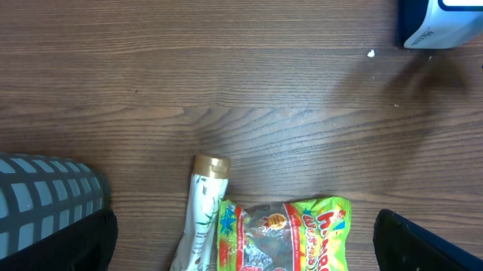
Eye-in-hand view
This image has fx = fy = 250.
The packet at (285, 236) is fixed in place; which horizontal direction should the gold cap at (212, 166) be shifted to reach it?
Right
Hey, quick question: would the gold cap at (212, 166) be too wide for the gripper if the fingers open to 5.6cm? Reply YES or NO.
NO
If the robot picked up the gold cap at (212, 166) and carried it over to the packet, would it move up or down in the image?
Down
